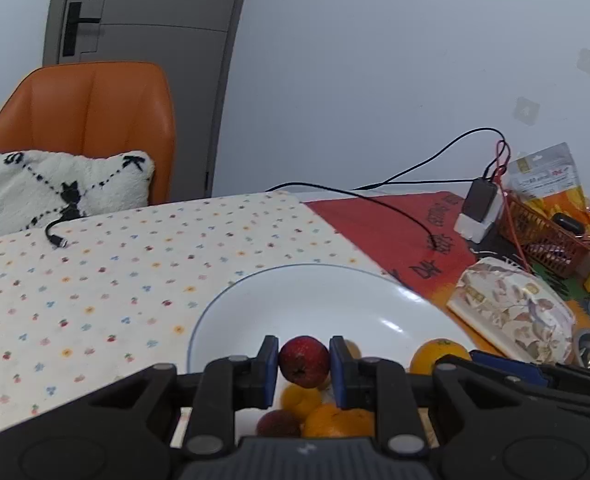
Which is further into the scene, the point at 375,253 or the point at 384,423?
The point at 375,253
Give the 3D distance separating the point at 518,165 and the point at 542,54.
11.1 in
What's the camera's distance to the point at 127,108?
26.4 in
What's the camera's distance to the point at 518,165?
23.4 in
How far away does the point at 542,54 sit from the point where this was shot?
21.0 in
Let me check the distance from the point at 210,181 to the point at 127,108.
46.7 in
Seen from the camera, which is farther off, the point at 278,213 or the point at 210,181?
The point at 210,181
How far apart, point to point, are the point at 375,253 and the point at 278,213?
5.4 in
